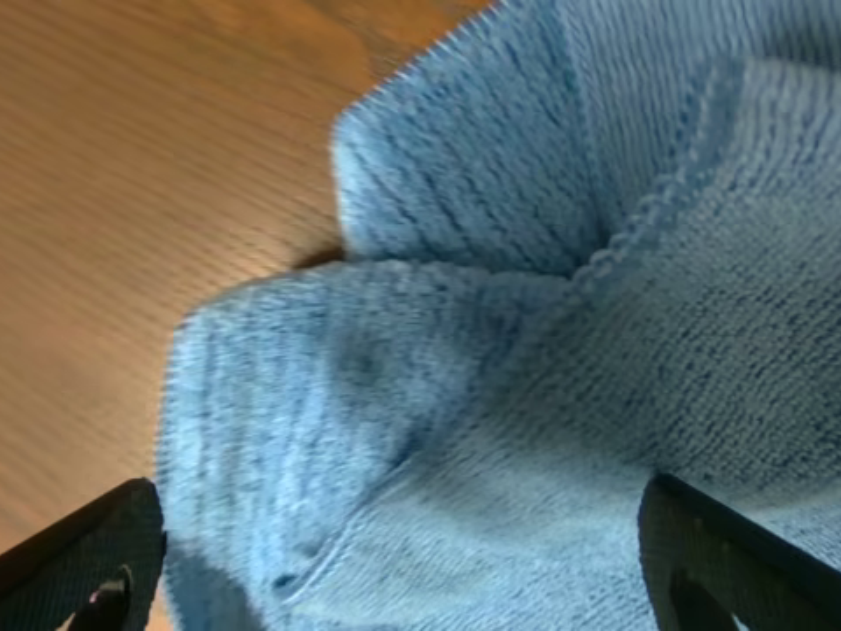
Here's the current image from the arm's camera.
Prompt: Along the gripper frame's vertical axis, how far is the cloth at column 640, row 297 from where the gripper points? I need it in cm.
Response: Up: 2.9 centimeters

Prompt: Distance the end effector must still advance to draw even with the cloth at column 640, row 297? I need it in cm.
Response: 2.9 centimeters

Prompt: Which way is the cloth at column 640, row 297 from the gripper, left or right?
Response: Right

